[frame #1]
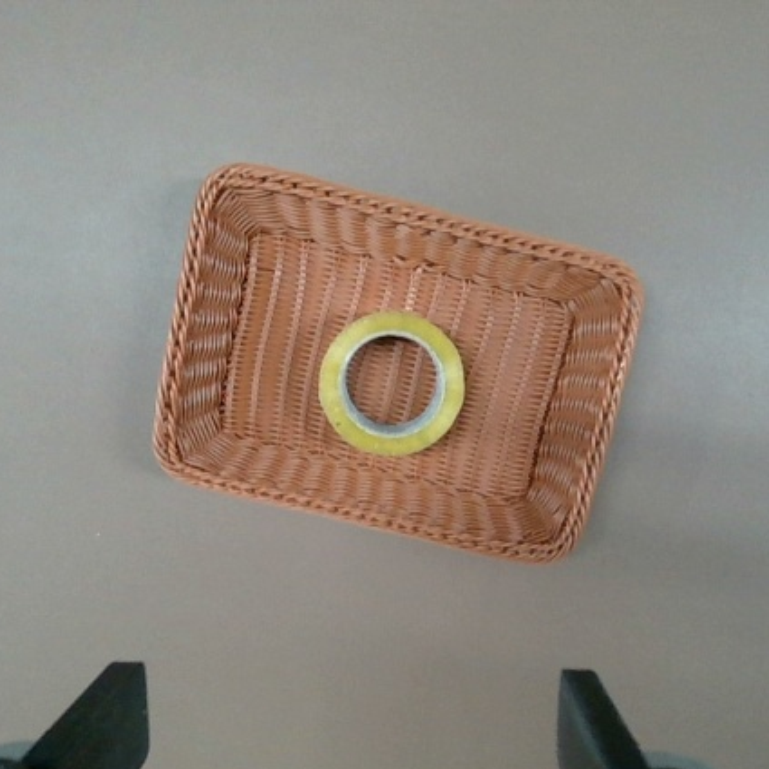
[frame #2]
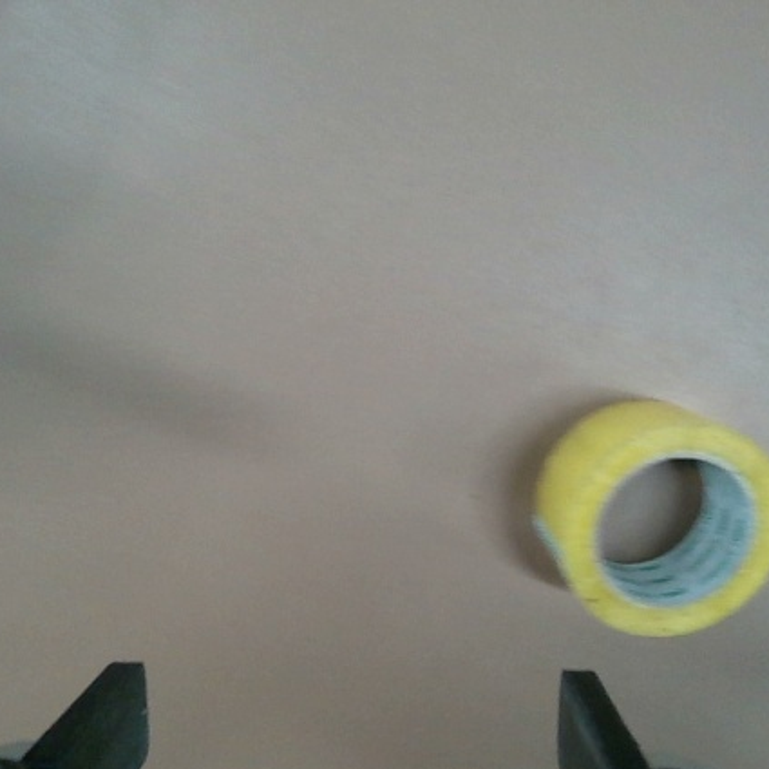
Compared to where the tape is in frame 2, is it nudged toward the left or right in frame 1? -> left
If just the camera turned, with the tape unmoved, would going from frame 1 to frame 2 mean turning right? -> no
